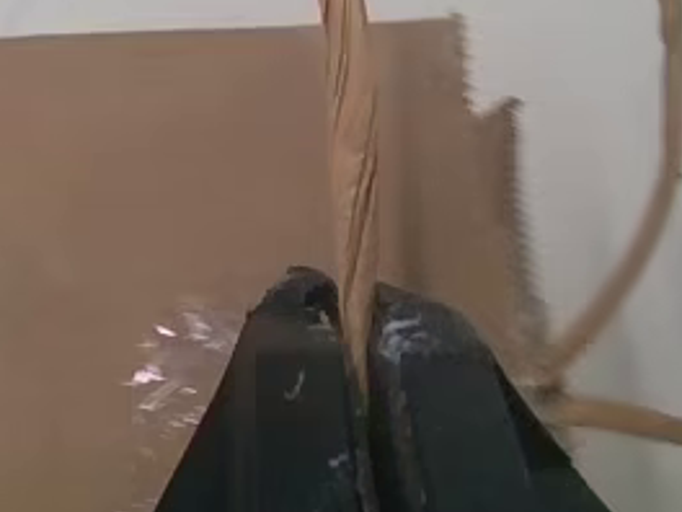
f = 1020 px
Operator: Is the separation between the spot at (339, 324) and the camera under 13 cm?
Robot: yes
Operator: At what distance from the camera does the spot at (466, 420) appear, in centimeters?
Robot: In this image, the depth of the spot at (466, 420) is roughly 7.2 cm.
Operator: Need depth of the spot at (303, 433) from the camera. Use centimeters.
Robot: The camera's distance to the spot at (303, 433) comes out to 7.0 cm.
